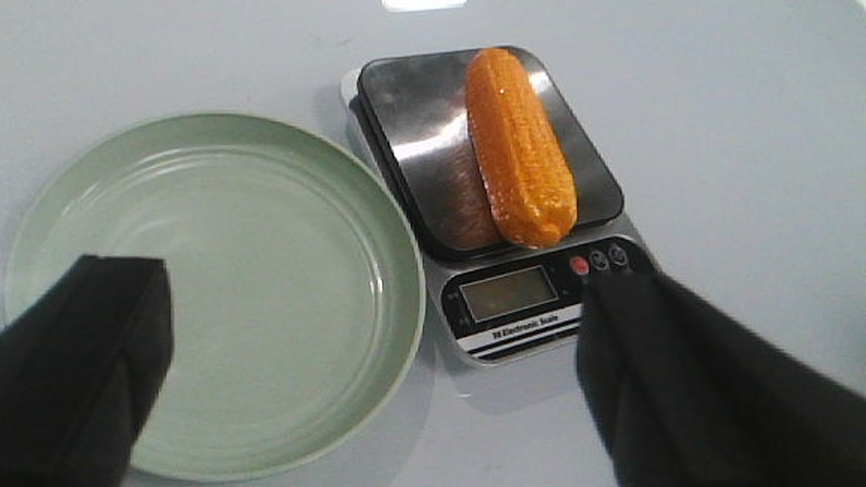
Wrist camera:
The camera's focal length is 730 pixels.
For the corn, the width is 4 centimeters.
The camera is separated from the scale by 39 centimeters.
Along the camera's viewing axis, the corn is 38 centimeters out.
